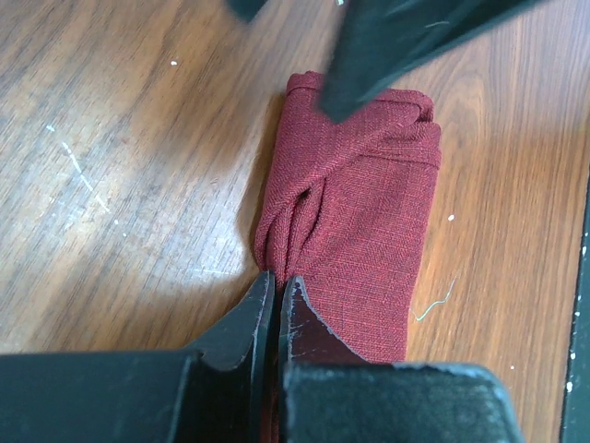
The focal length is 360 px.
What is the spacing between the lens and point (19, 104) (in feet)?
0.384

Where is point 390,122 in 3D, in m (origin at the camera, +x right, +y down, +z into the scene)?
(0.038, -0.044, 0.154)

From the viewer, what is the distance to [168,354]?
0.035 m

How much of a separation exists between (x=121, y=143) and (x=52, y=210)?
0.033 m

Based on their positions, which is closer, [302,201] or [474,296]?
[302,201]

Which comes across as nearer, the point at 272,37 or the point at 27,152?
the point at 27,152

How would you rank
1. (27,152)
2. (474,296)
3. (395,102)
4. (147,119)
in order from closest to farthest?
(27,152) → (147,119) → (395,102) → (474,296)

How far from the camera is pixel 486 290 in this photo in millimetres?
233

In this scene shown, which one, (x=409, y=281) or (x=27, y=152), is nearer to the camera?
(x=27, y=152)

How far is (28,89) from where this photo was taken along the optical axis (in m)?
0.119

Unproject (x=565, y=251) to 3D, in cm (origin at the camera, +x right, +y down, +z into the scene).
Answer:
(21.9, 2.2, 29.3)

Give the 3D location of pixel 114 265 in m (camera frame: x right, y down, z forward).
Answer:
(-0.066, 0.014, 0.126)

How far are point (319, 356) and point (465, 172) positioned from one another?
20.2 cm

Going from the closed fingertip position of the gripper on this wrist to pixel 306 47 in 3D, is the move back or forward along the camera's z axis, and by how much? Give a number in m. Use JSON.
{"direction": "forward", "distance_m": 0.032}

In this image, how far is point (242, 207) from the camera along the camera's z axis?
153 millimetres

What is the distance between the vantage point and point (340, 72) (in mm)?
98

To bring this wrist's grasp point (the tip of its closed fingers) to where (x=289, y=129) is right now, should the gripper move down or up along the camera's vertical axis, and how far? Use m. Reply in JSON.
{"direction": "up", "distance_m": 0.064}

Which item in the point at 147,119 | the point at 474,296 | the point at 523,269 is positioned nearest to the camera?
the point at 147,119

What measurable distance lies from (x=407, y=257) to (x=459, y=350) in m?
0.091

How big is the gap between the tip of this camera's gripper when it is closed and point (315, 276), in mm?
15

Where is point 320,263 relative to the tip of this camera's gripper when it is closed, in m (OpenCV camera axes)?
(0.016, -0.008, 0.003)

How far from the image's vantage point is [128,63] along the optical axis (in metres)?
0.136

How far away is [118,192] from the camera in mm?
129

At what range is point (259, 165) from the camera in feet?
0.522

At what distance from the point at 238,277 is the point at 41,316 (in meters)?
0.067

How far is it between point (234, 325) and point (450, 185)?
181 mm

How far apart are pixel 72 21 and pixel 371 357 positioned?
175mm
